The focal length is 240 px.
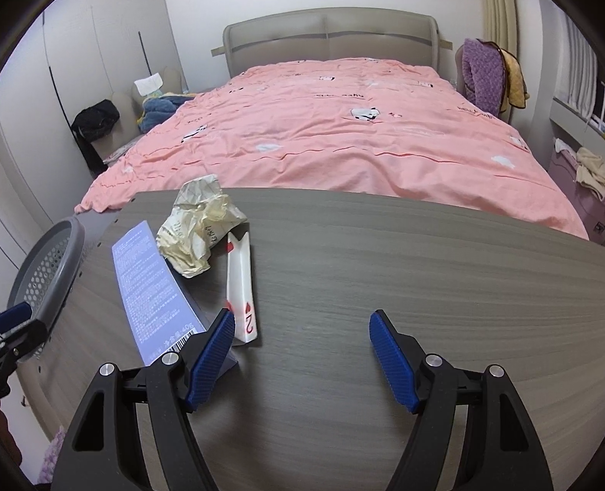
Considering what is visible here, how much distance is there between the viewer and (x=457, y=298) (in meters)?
0.13

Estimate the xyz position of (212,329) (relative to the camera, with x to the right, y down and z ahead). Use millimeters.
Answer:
(-39, 37, 94)

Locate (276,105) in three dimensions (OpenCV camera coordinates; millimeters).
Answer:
(-90, -495, 723)

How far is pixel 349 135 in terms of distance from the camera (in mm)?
503

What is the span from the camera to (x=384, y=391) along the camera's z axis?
105 millimetres

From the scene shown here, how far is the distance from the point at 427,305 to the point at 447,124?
65.6 centimetres

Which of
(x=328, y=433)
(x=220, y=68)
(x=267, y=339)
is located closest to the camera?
(x=328, y=433)

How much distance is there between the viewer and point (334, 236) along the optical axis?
181 millimetres

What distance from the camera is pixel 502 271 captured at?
13.7 centimetres

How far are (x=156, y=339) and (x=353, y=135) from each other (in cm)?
53.7

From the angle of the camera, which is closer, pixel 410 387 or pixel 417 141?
pixel 410 387

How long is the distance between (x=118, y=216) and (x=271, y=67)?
1.91 metres

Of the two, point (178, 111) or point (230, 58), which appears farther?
point (230, 58)

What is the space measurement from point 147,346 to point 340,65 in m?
1.93

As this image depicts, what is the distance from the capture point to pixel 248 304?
142mm

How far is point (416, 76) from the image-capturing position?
3.616ft

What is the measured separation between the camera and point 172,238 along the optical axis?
15.6cm
